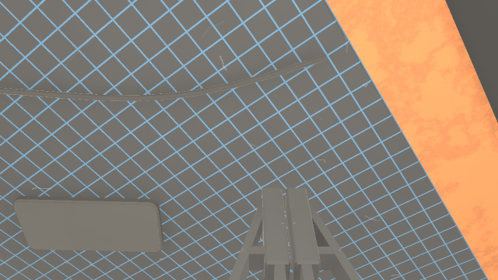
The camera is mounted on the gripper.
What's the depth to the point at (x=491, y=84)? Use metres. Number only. 1.165
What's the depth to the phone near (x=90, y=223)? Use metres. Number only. 0.381
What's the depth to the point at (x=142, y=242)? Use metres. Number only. 0.394
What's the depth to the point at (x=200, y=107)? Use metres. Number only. 0.322
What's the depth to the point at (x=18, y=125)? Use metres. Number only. 0.332
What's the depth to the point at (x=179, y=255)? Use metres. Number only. 0.415
